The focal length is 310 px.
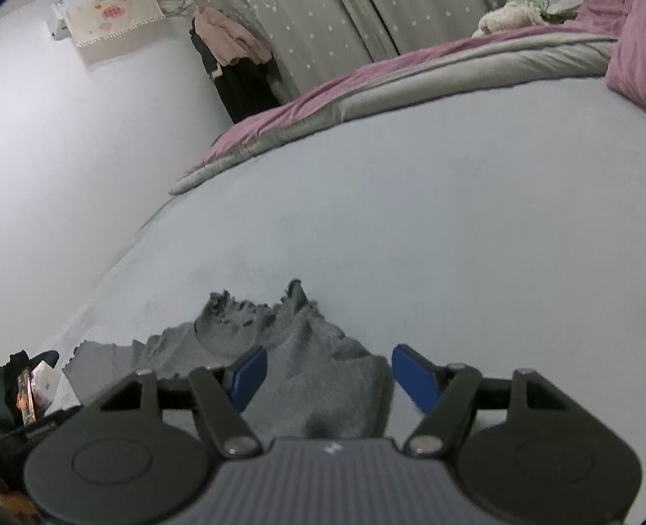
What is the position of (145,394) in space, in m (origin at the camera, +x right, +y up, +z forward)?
(-0.049, -0.035, 0.070)

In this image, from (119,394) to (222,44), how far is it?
254.5 centimetres

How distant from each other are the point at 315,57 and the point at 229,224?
6.440 ft

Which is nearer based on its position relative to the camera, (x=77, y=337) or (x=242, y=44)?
(x=77, y=337)

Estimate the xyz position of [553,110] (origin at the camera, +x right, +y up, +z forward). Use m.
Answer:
(0.348, 0.240, 0.340)

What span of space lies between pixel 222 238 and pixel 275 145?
555 mm

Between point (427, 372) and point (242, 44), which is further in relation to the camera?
point (242, 44)

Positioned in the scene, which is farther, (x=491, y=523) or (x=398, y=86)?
(x=398, y=86)

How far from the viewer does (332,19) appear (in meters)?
1.667

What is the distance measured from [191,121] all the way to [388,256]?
7.615 feet

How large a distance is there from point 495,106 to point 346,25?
1814 mm

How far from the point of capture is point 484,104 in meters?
0.472

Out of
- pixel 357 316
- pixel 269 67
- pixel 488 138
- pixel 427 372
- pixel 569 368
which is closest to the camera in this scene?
pixel 427 372

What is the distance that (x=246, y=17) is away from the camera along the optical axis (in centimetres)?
185.7

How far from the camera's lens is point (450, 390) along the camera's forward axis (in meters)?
0.075

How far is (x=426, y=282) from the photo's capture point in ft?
0.744

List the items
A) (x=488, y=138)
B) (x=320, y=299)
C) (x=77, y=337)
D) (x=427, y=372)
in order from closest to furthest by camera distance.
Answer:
(x=427, y=372), (x=320, y=299), (x=488, y=138), (x=77, y=337)

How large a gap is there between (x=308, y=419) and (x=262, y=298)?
6.77 inches

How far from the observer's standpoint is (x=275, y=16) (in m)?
1.778

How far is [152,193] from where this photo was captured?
5.985 feet

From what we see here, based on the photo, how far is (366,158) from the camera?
501 millimetres

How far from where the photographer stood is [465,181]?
0.997 ft

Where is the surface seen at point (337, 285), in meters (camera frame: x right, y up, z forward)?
(0.012, -0.020, 0.276)
